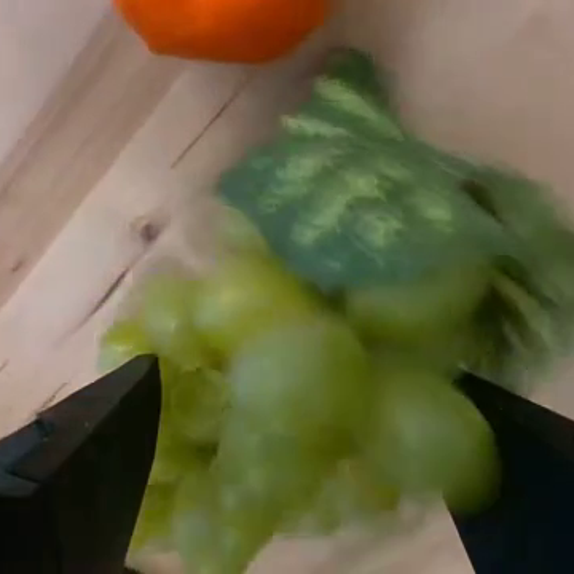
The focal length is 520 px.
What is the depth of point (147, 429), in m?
0.095
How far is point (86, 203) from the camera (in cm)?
13.1
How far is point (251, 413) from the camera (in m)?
0.081
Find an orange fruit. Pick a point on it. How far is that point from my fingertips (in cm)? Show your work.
Where the fingertips would meet: pixel (298, 382), depth ≈ 11.0 cm
Orange fruit: pixel (220, 24), depth ≈ 8.2 cm
Ahead = object depth - fingertip depth = 8.2 - 11.0 = -2.8 cm
Right of the fingertips ≈ -1.5 cm
Down from the fingertips ≈ -6.2 cm
Distance = sqrt(ahead^2 + right^2 + down^2) = sqrt((-2.8)^2 + (-1.5)^2 + (-6.2)^2) = 7.0 cm
